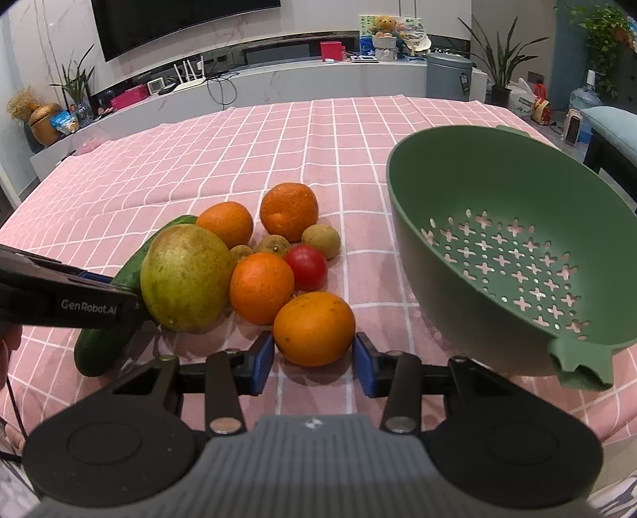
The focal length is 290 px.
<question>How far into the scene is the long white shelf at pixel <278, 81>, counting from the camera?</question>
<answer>About 135.1 cm.</answer>
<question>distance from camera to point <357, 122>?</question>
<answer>About 39.3 cm.</answer>
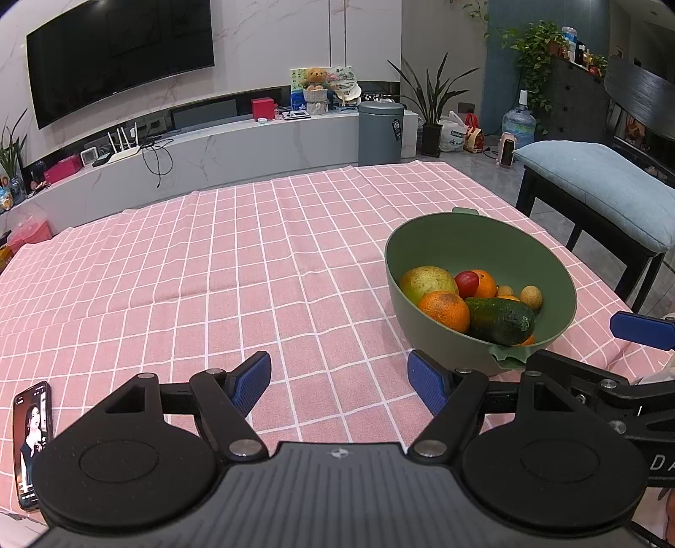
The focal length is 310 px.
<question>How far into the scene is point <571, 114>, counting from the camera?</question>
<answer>About 175.2 cm.</answer>
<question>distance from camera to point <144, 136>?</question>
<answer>About 143.6 cm.</answer>
